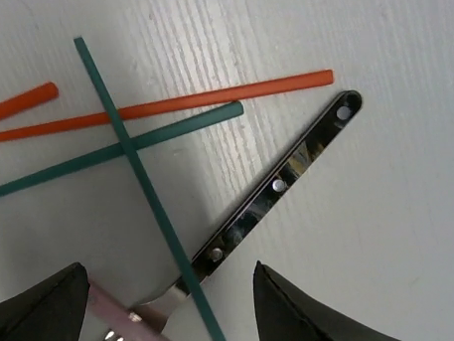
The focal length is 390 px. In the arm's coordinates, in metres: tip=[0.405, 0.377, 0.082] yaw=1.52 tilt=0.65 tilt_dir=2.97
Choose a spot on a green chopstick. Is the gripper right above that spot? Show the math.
Green chopstick: pixel (189, 276)
Spot straight below the gripper: (164, 234)
Error right in the picture ≈ 0.013 m
Error up in the picture ≈ -0.020 m
Picture right, in the arm's axes = (cos(yaw), sin(yaw)) = (cos(1.52), sin(1.52)) = (0.051, 0.999)
Picture up, in the arm's axes = (-sin(yaw), cos(yaw)) = (-0.999, 0.051)
Move = error right × picture right + error up × picture up = 0.013 × (0.051, 0.999) + (-0.020) × (-0.999, 0.051) = (0.021, 0.012) m
New position = tip + move = (0.405, 0.377) + (0.021, 0.012) = (0.426, 0.389) m
Distance to move = √(0.021² + 0.012²) = 0.024 m
Lined up (within 0.02 m)? 0.024 ≥ 0.02, so no
